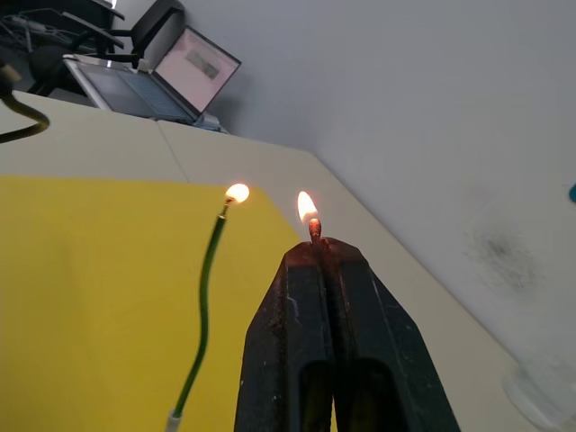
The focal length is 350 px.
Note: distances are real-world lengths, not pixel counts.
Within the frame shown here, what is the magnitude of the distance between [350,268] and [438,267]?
0.603m

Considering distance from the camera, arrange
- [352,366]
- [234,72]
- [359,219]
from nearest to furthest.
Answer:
[352,366], [359,219], [234,72]

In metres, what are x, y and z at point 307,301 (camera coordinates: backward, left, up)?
(-0.068, -0.004, -0.017)

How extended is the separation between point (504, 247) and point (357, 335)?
1.929ft

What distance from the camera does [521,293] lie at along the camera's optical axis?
527 mm

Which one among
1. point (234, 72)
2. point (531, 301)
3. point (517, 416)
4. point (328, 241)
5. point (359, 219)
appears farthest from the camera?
point (234, 72)

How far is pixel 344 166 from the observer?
780 millimetres

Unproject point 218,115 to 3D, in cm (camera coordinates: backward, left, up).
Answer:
(-116.7, 23.5, 32.9)

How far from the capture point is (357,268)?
77 mm

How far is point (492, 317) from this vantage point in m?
0.551

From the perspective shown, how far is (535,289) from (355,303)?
0.578m

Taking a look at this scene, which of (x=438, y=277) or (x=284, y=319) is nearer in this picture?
(x=284, y=319)

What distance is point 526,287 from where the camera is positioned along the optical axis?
1.712 feet

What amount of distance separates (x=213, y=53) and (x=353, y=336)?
118.5 centimetres

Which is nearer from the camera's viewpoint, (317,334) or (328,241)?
(317,334)

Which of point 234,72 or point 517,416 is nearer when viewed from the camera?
point 517,416

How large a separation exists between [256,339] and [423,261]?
0.631 metres

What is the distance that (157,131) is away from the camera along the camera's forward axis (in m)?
0.562

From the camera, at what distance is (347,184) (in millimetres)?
771

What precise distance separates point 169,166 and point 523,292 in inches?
21.82

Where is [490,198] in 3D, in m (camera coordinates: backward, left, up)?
(-0.568, -0.330, 0.026)

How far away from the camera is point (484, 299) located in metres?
0.562

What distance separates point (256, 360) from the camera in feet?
0.199
